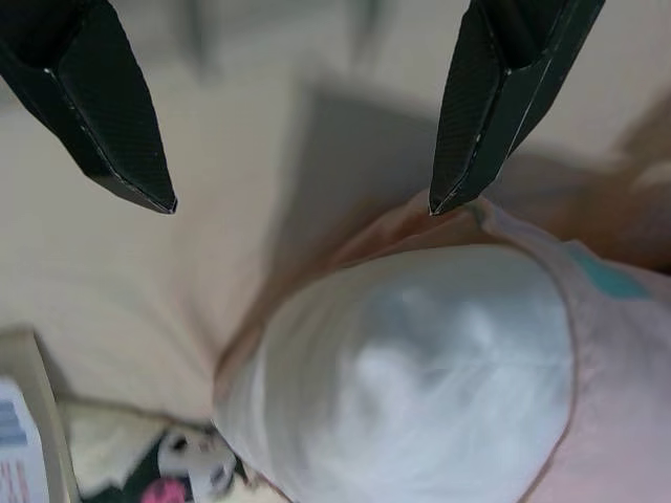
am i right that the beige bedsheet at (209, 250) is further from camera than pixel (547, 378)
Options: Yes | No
Yes
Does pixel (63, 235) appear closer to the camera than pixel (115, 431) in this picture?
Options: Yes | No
Yes
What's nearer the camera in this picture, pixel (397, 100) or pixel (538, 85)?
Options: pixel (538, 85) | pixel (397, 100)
pixel (538, 85)
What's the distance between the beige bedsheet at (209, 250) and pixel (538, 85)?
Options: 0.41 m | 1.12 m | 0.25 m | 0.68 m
0.25 m
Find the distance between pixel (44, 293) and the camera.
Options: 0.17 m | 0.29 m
0.29 m
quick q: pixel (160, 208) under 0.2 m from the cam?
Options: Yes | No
Yes
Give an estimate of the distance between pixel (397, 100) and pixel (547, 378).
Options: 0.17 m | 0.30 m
0.17 m
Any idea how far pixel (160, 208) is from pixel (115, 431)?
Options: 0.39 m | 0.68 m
0.39 m
